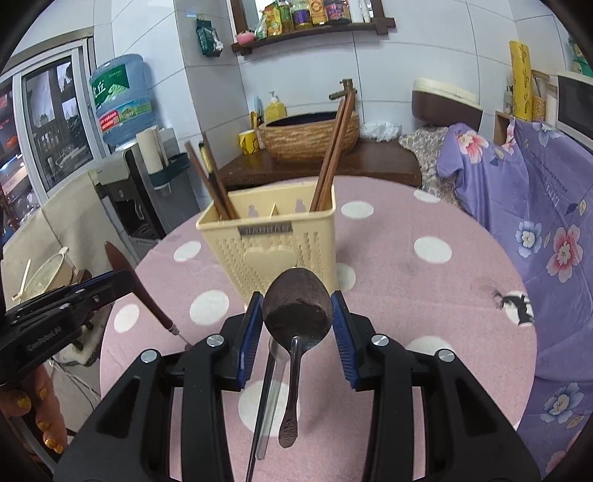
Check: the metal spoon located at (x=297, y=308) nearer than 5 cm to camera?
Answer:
no
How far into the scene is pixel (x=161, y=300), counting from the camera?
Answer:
about 35.0 cm
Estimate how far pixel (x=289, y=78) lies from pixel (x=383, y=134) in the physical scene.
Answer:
about 52.1 cm
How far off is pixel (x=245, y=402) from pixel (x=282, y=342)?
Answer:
about 17.0 cm
